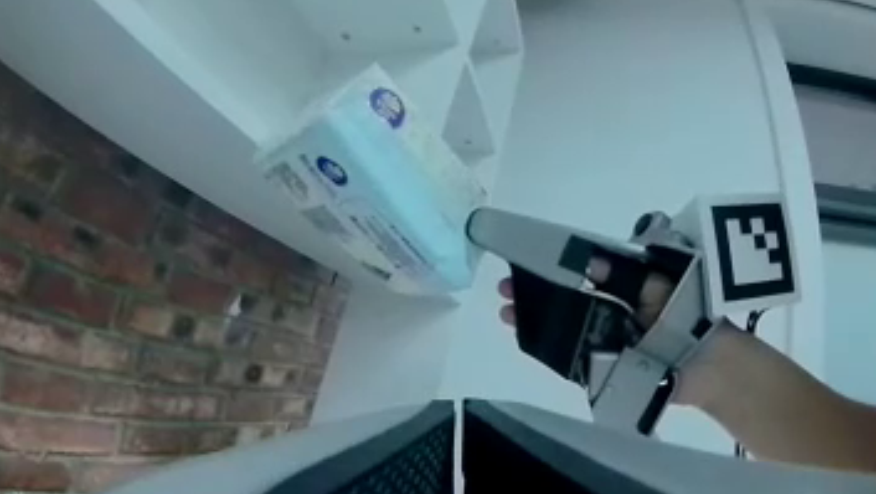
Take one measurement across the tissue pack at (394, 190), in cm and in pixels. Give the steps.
Physical span: about 8.4 cm
Edge pixels: (337, 242), (446, 144)
Span in the image = sqrt((446 - 337)^2 + (242 - 144)^2) = 147 px
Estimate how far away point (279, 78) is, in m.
0.509
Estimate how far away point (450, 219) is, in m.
0.217
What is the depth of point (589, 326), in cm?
22.0
